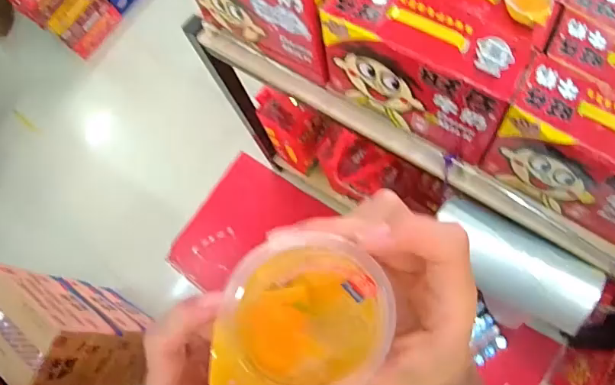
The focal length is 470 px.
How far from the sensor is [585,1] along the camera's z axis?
530 millimetres

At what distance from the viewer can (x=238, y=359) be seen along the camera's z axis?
0.177 metres

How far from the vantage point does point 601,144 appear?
481 millimetres

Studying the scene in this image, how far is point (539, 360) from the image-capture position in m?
1.350

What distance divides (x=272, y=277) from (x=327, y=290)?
22 mm

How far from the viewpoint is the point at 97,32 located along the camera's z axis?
1.864 m

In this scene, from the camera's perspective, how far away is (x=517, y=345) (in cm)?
130.7

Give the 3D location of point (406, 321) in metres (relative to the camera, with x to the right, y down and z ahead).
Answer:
(0.046, 0.062, 0.213)

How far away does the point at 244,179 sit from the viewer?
1.539 meters

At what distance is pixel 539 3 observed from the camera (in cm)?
49.5

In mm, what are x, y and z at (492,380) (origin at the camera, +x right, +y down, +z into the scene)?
(579, 618, 1338)

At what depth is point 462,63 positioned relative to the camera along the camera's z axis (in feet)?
1.751

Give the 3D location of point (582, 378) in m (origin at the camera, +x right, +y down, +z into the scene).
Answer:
(0.779, 0.570, 1.112)
